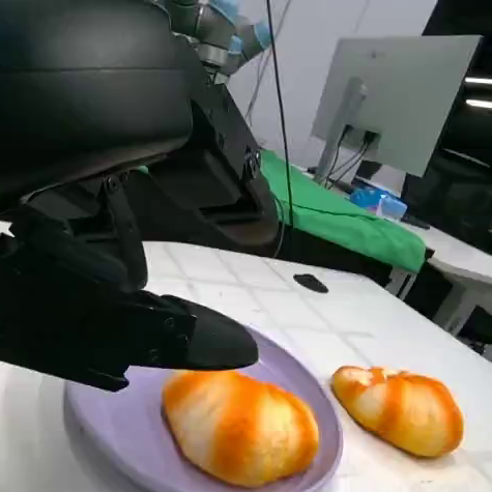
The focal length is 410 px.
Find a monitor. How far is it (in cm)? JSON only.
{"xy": [392, 99], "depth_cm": 112.9}
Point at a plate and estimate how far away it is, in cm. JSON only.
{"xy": [117, 425], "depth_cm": 25.4}
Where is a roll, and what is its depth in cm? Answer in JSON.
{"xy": [240, 427], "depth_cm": 23.5}
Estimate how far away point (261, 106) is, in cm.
184.9
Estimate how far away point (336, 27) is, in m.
1.772
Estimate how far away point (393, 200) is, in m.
1.103
